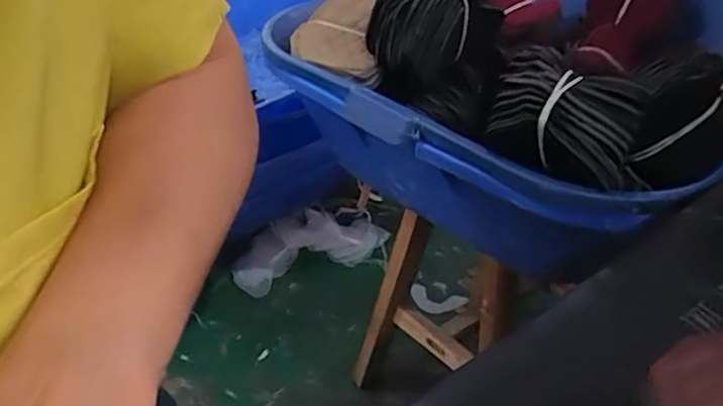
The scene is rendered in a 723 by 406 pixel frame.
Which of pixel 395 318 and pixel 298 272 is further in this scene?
pixel 298 272

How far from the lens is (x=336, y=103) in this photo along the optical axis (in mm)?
591

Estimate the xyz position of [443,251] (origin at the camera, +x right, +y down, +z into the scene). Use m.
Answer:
(0.201, 0.119, 1.491)

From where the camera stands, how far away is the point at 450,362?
36.78 inches

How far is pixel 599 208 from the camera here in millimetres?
453

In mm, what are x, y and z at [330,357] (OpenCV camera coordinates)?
(-62, 312, 1238)

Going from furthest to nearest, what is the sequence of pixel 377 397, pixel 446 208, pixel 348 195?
pixel 348 195 → pixel 377 397 → pixel 446 208

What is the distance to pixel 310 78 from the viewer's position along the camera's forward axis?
2.027 feet

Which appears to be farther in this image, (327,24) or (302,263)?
(302,263)

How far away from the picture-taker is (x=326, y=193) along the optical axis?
1.65 meters

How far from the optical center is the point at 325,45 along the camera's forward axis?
0.63 metres

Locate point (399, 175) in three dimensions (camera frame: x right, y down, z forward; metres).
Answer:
(0.040, -0.029, 0.642)

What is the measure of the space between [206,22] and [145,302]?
153 millimetres

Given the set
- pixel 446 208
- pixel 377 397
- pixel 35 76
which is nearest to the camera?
pixel 35 76

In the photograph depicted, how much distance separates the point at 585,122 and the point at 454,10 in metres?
0.18

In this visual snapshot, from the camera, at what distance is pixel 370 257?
1.49 metres

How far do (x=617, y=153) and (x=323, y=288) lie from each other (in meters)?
0.99

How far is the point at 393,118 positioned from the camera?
0.53 metres

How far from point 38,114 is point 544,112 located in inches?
13.09

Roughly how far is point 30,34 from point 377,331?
2.969 feet

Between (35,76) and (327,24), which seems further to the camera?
(327,24)

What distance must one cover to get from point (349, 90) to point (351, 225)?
98.9 centimetres

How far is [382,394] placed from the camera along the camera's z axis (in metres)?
1.16
